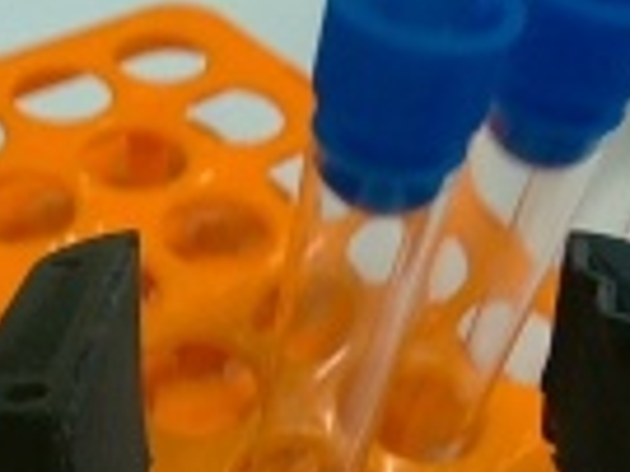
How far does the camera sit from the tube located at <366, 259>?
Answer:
roughly 9.7 centimetres
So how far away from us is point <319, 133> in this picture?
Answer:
roughly 9.0 centimetres
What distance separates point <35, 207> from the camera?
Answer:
roughly 16.4 centimetres
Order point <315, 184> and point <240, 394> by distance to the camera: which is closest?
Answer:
point <315, 184>
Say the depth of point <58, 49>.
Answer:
roughly 19.4 centimetres
